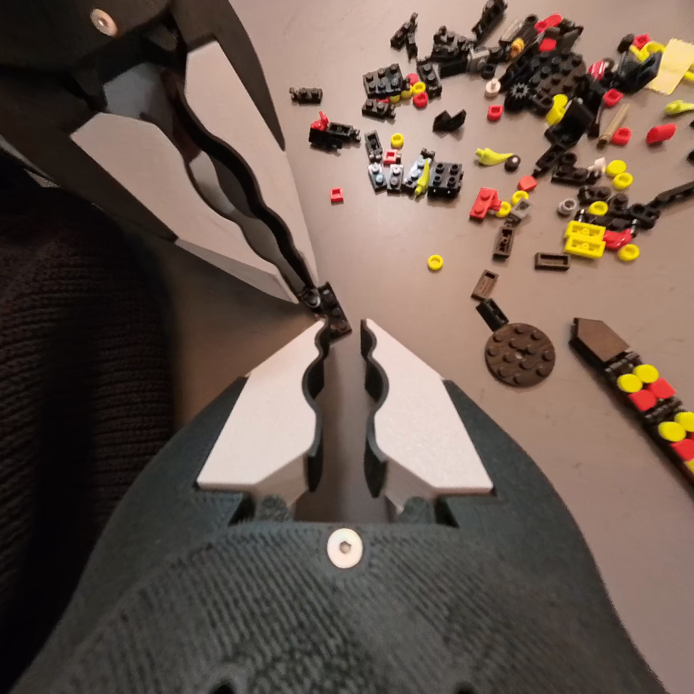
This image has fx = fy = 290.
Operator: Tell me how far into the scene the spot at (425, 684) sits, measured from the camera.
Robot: Maybe 1.5 inches.
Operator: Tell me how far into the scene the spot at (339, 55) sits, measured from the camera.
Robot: Maybe 8.0 inches.
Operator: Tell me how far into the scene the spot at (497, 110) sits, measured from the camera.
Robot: Maybe 6.8 inches.
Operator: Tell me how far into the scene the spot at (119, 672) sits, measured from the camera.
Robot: Maybe 1.5 inches.
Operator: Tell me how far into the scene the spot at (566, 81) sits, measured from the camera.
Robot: Maybe 6.6 inches.
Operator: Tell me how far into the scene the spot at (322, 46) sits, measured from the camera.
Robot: Maybe 8.1 inches.
